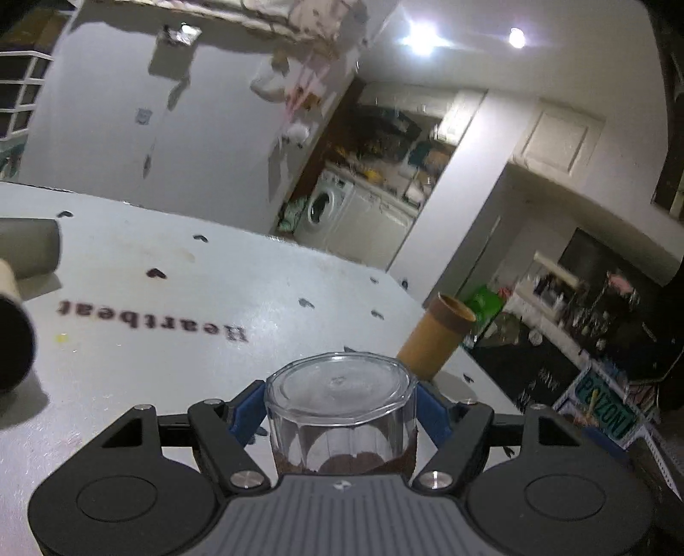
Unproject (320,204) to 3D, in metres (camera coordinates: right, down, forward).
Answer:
(-0.201, -1.070, 3.065)

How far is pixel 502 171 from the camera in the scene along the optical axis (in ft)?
5.115

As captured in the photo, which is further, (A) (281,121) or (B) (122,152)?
(A) (281,121)

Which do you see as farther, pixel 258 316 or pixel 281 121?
pixel 281 121

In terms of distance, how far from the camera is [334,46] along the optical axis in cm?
87.5

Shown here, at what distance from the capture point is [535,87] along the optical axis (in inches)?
48.01

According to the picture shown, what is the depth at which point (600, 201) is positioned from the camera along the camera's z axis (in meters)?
1.069

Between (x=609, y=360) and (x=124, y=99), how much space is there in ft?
7.481

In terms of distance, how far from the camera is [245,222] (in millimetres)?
1230

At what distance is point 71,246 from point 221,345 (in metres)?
0.260

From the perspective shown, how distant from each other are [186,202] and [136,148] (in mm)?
300

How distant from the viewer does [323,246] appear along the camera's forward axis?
2.911 meters

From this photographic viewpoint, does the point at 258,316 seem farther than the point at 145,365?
Yes

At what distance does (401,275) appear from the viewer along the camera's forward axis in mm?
2125

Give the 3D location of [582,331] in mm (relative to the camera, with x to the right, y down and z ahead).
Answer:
(1197, 98, 1250)

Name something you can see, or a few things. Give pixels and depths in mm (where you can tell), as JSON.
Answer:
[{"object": "desk", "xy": [171, 308], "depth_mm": 326}, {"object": "glass cup", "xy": [341, 411]}]

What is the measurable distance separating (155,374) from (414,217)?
2.106 meters

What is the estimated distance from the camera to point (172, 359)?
0.269 metres
